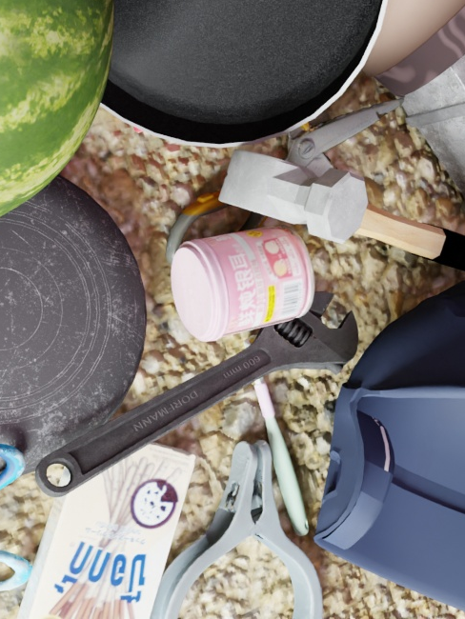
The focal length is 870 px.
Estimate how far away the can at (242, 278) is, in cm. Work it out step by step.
Endpoints: (173, 298), (311, 263)
Actual size ≈ 9.5 cm
Size in pixels = √((311 − 173)² + (298 − 263)²) = 142 px
Distance = focal length × actual size / size in pixels = 870 × 9.5 / 142 = 58.2 cm
